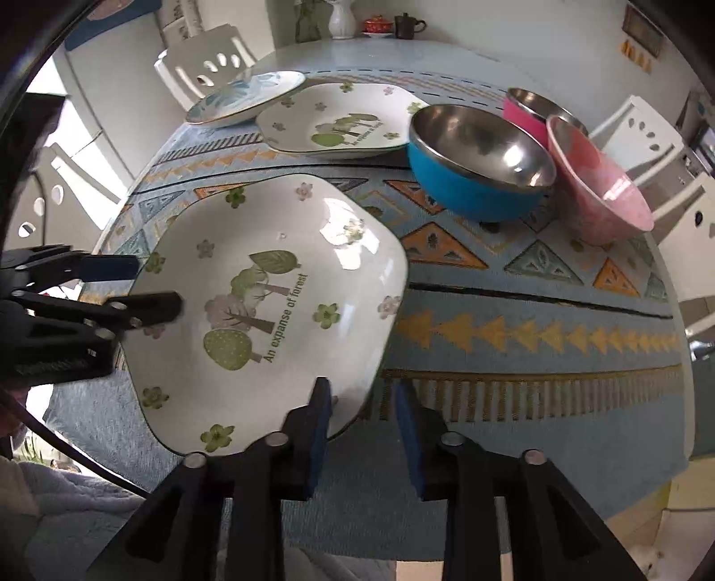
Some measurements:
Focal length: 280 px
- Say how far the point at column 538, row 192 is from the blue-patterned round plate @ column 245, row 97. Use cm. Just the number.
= 44.7
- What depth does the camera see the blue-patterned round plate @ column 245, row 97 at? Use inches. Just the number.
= 12.5
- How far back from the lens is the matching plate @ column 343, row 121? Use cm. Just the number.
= 25.4
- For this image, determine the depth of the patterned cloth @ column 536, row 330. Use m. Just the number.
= 0.163
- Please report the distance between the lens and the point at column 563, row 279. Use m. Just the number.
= 0.179
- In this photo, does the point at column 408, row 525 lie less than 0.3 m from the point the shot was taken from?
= yes
